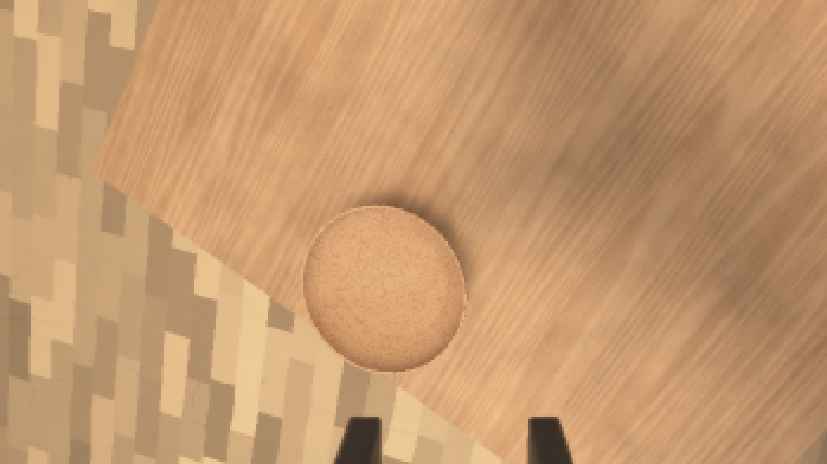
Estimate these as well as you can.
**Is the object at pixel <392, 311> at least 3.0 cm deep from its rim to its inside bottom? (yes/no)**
no

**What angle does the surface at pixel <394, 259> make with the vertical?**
90 degrees

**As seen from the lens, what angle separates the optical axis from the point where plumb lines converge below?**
22 degrees

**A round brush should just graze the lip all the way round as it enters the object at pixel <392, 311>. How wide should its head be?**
8.5 cm

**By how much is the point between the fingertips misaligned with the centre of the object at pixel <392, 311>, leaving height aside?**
8.8 cm

